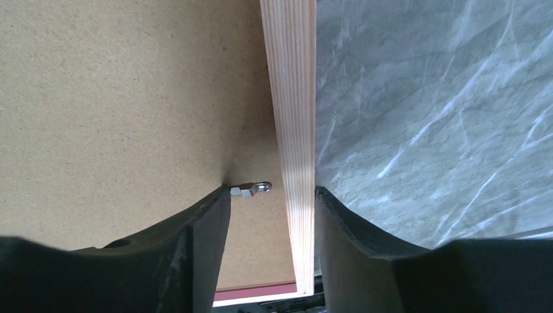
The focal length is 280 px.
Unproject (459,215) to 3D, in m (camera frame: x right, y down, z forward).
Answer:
(0.137, 0.046, 0.216)

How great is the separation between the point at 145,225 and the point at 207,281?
0.267 feet

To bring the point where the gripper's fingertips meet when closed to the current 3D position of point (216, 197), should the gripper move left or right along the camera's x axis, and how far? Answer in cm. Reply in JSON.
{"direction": "left", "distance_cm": 2.2}

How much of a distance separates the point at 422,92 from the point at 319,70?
0.051m

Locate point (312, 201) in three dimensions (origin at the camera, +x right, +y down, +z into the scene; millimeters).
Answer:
(16, 24, 147)

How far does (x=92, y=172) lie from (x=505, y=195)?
0.259 metres

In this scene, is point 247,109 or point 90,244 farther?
point 90,244

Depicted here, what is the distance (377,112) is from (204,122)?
0.261ft

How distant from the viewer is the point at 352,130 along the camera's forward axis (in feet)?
0.463

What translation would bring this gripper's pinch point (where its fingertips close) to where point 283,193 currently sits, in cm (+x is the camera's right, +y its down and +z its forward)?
(0.7, 0.3, 0.9)

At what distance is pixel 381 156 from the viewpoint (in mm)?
157

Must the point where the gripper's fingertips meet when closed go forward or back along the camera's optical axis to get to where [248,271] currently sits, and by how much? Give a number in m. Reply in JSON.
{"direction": "forward", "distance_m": 0.083}

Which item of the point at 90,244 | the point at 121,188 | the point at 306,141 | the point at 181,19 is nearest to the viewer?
the point at 181,19

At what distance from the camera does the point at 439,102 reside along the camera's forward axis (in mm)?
133

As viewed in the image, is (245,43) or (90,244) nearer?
(245,43)

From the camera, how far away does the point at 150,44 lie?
9.5cm

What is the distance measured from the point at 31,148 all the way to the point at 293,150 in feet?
0.365

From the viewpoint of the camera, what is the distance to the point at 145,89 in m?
0.107

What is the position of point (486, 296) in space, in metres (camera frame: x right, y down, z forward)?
(0.022, 0.015, 0.029)

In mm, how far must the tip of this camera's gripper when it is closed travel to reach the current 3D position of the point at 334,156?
39

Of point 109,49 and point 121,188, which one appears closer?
point 109,49

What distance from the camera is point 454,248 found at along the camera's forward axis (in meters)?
0.033

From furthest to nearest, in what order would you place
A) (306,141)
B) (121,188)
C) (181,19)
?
(121,188) → (306,141) → (181,19)

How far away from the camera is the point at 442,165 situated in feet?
0.554

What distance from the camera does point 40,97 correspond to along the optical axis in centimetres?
10.3

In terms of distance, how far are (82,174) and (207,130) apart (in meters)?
0.066

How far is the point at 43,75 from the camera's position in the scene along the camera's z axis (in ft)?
0.320
